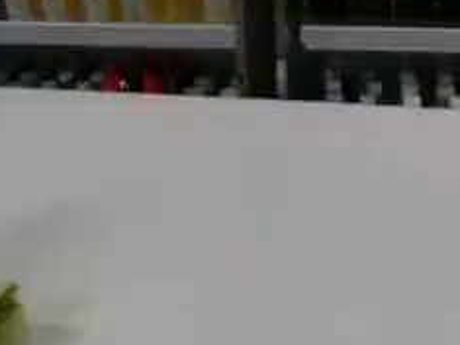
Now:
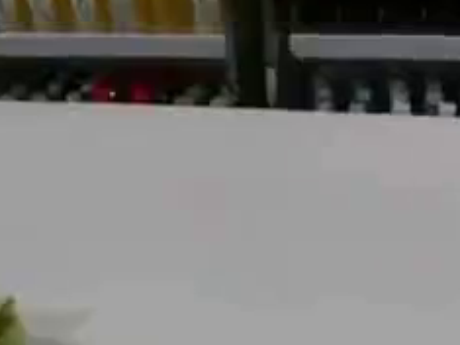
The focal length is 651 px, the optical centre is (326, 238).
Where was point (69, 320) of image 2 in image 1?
[71, 310]
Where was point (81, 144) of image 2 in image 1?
[87, 133]
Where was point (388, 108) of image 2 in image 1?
[399, 101]
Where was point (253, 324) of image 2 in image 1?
[256, 317]
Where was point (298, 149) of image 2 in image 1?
[306, 141]
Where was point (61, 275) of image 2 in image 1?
[64, 265]
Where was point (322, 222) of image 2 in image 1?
[327, 215]
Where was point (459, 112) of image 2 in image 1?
out of view
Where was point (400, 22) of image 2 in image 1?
[412, 14]
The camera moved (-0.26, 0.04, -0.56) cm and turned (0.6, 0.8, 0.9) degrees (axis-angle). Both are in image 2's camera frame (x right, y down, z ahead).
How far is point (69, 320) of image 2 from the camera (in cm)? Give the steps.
In image 1: (71, 310)
Lens distortion: small
Corrected for the turn = (71, 310) rotated by (-0.6, -0.8, -0.9) degrees = (61, 321)
Shift in x = 61 − 69 = -8 px, too small to triangulate
Estimated depth ≈ 37.9 cm
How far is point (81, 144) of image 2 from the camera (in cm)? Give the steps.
In image 1: (87, 133)
Lens distortion: small
Corrected for the turn = (87, 133) rotated by (-0.6, -0.8, -0.9) degrees = (75, 143)
Shift in x = 75 − 81 = -6 px, too small to triangulate
Estimated depth ≈ 58.9 cm
